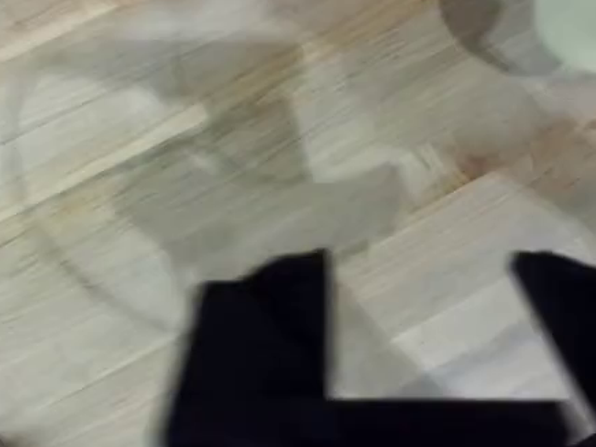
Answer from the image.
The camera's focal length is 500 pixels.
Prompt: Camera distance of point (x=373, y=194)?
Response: Around 39.6 cm

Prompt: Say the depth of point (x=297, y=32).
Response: Around 36.4 cm

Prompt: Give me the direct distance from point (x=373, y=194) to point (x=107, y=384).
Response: Around 25.6 cm

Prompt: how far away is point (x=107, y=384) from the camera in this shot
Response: Around 38.9 cm

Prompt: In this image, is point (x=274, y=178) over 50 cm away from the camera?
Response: No

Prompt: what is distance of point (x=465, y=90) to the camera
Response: Around 39.3 cm

